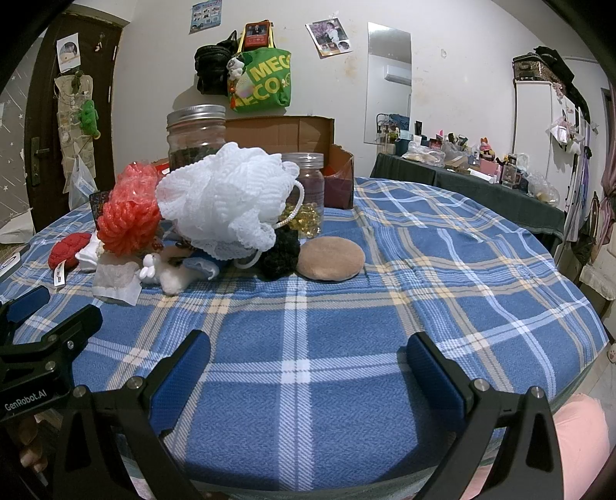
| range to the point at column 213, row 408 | 7.8 cm |
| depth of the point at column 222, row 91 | 96.0 cm |
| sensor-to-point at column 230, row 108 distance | 108.0 cm |
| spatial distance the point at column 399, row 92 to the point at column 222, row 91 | 104.0 cm |
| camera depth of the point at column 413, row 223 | 27.5 cm |
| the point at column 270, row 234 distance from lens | 13.6 cm |
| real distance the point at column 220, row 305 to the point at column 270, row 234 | 5.3 cm |
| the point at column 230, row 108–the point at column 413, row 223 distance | 131.6 cm |
